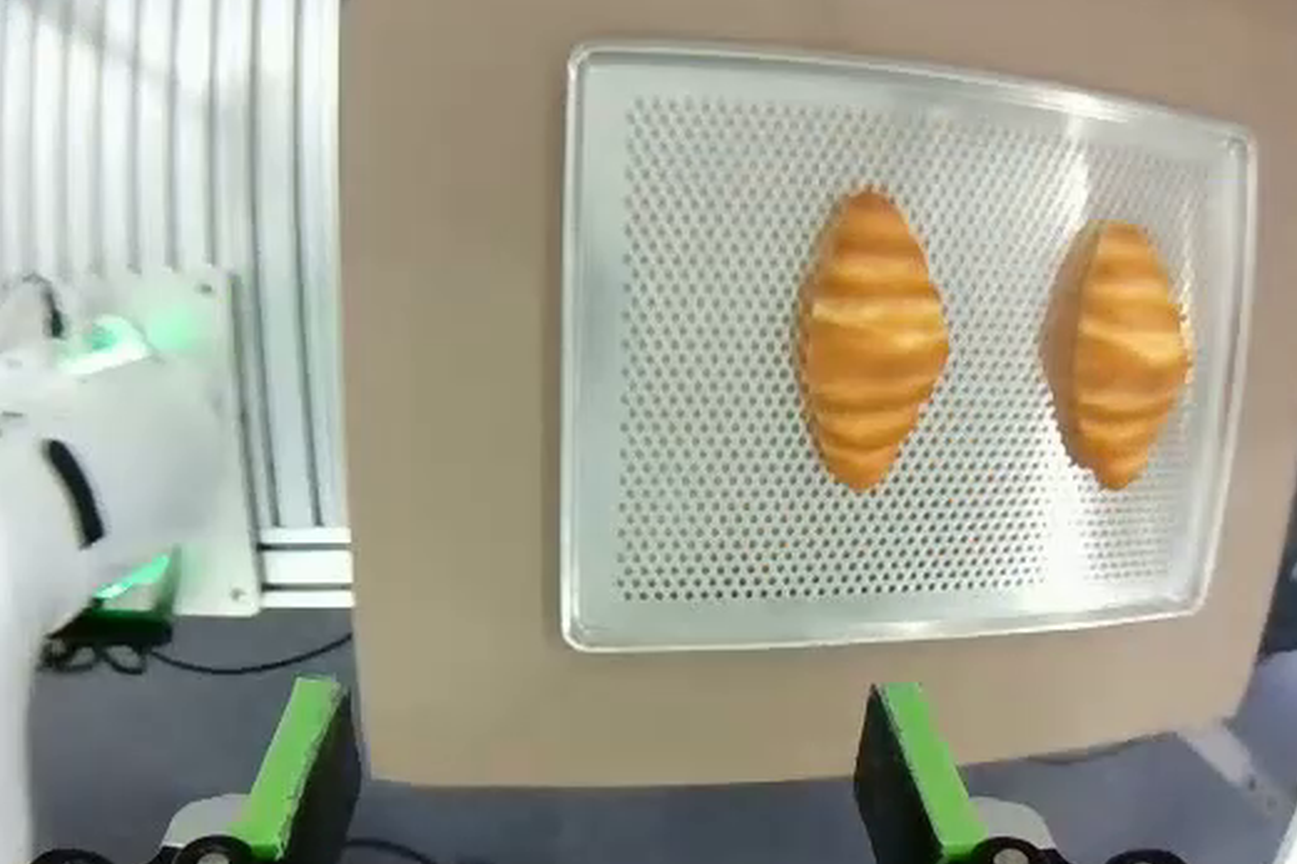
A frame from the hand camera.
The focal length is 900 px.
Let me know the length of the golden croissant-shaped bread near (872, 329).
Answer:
14.3 centimetres.
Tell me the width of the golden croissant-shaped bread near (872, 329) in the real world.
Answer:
7.1 centimetres.
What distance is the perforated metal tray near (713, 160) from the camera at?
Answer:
42.5 centimetres.
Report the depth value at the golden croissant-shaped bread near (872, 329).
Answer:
40.2 centimetres.
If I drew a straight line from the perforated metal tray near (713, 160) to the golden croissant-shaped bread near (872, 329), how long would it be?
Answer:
11.3 centimetres.
